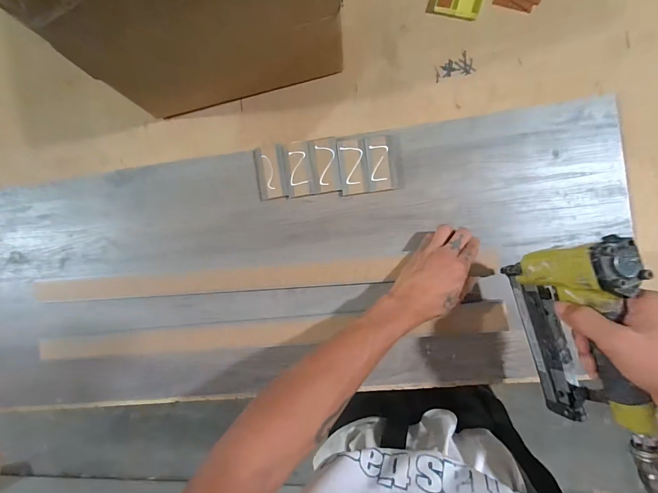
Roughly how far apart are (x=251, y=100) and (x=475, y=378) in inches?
20.98

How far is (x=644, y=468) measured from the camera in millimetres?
303

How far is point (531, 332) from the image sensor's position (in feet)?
1.284

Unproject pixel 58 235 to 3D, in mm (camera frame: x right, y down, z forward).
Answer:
(-449, -18, 538)

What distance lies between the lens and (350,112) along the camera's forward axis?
0.495 m

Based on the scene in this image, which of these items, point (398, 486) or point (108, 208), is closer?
point (398, 486)

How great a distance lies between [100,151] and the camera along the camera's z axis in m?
0.525

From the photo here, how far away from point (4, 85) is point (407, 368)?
30.07 inches

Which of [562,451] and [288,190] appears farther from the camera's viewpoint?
[562,451]

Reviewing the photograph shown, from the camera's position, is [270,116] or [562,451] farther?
[562,451]

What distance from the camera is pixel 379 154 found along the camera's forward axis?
1.574 feet

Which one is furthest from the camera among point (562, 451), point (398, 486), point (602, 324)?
point (562, 451)

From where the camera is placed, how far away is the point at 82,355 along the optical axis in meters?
0.518

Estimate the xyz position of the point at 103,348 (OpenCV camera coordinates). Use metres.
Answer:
(-0.361, 0.162, 0.519)

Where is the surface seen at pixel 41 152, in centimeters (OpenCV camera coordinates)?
(-46.7, -15.2, 52.6)

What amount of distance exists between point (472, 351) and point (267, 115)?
463 millimetres

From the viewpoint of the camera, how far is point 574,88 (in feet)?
1.546

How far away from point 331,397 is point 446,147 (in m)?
0.368

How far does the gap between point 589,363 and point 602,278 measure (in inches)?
3.57

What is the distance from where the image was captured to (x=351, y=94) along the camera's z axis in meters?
0.499

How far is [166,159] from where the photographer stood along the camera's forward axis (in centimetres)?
54.0

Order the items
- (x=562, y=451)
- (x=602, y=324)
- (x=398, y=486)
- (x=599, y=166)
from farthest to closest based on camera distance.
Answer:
(x=562, y=451) → (x=599, y=166) → (x=398, y=486) → (x=602, y=324)

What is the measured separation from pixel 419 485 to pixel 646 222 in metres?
0.452
